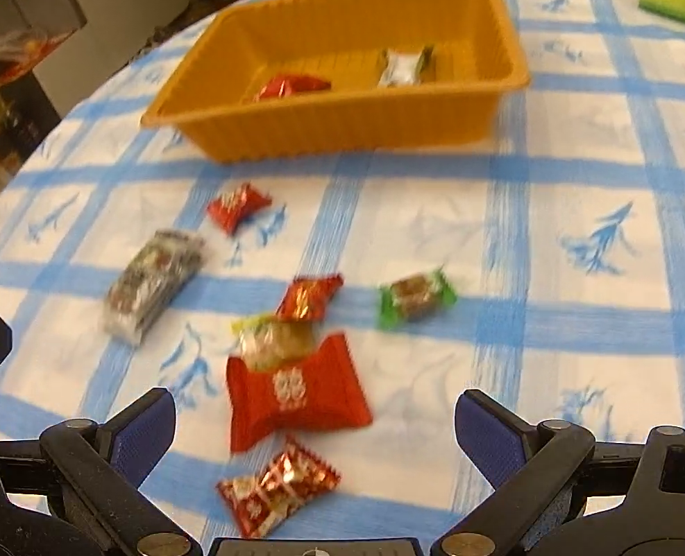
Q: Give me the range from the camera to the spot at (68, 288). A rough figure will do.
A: Roughly 14 inches.
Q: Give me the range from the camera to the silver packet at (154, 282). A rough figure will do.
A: Roughly 12 inches.
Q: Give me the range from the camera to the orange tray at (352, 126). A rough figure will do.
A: Roughly 14 inches.
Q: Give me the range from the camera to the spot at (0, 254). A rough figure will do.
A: Roughly 16 inches.
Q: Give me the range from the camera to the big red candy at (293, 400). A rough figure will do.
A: Roughly 9 inches.
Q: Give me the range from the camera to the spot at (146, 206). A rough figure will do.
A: Roughly 16 inches.
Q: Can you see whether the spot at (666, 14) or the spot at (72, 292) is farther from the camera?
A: The spot at (666, 14) is more distant.
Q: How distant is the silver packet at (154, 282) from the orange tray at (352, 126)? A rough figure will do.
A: About 7 inches.
